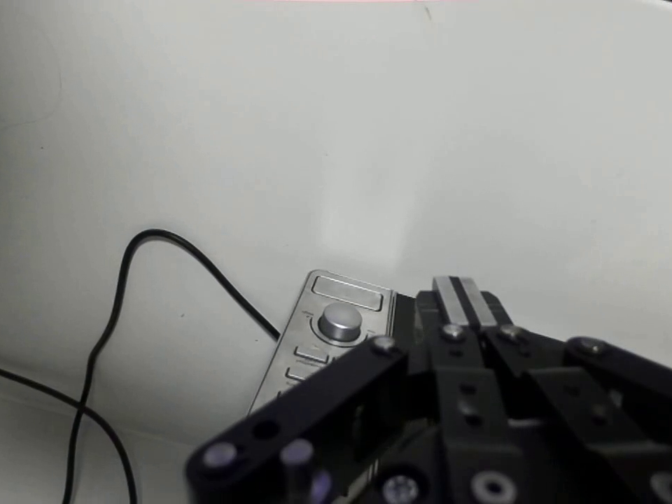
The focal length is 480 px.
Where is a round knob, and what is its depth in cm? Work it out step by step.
Position in the image: (339, 321)
Opposite edges: (319, 318), (360, 326)
Apparent size = sqrt((360 - 319)**2 + (326 - 318)**2) = 42 px
Actual size ~ 3.1 cm
Depth = focal length * actual size / apparent size = 480 * 3.1 / 42 = 35.4 cm
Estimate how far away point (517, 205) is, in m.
0.397
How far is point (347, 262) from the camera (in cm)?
44.1
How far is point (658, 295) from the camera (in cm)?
41.9
